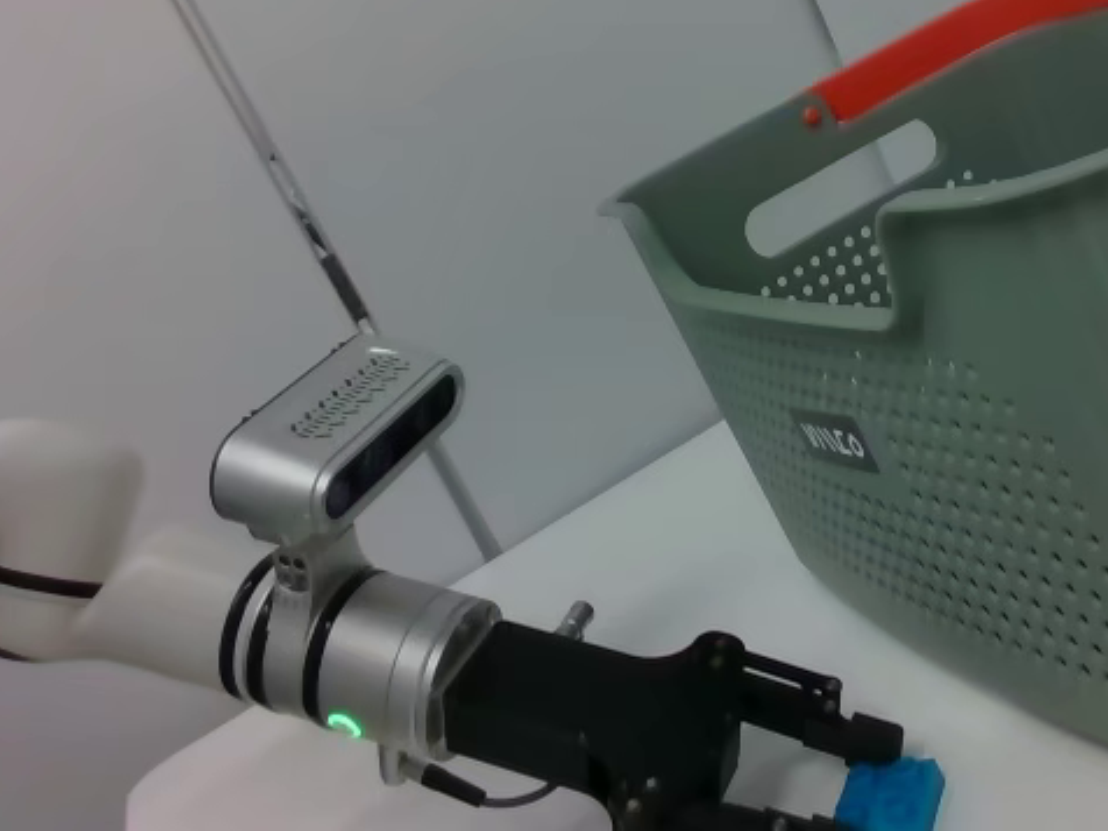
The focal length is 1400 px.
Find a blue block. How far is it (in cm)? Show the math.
Location: (904, 783)
Opposite edges: (841, 794), (941, 794)
Apparent span = 941 - 841 = 100 px
Actual span: about 3.3 cm
Distance from the camera = focal length * actual span / apparent span = 1400 * 3.3 / 100 = 46.2 cm
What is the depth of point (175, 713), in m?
0.846
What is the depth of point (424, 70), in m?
0.854
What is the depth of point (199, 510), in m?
0.838
